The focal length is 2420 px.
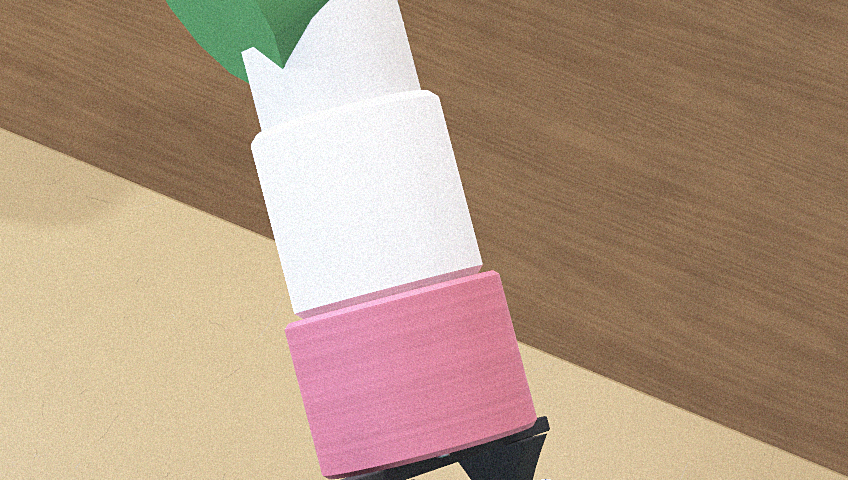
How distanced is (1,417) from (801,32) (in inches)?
42.05

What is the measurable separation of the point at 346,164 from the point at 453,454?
117 mm

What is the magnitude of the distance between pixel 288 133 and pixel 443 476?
436 mm

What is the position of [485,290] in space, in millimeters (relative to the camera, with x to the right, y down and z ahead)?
(22, 18, 885)

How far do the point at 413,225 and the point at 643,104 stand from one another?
4.127 ft

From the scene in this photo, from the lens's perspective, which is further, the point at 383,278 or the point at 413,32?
the point at 413,32

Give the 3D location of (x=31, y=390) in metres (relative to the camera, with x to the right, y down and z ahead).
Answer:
(-0.210, 0.081, 1.296)

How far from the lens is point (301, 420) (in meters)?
1.293

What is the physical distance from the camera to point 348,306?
2.881 feet

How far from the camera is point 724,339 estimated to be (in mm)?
2008

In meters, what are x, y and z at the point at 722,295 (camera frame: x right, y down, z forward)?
(0.250, 0.046, 2.027)

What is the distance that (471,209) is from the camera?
6.754 feet

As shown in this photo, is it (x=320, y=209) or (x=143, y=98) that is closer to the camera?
(x=320, y=209)

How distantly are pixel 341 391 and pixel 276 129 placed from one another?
0.324ft

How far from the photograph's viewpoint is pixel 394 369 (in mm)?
866

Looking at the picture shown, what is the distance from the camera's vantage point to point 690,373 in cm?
199.2

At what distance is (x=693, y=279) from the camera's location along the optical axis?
6.671 feet

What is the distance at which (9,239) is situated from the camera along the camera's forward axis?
133.9 cm

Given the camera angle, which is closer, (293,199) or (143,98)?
(293,199)

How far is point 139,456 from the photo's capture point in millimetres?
1280

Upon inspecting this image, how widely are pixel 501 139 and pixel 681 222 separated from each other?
17.1 centimetres
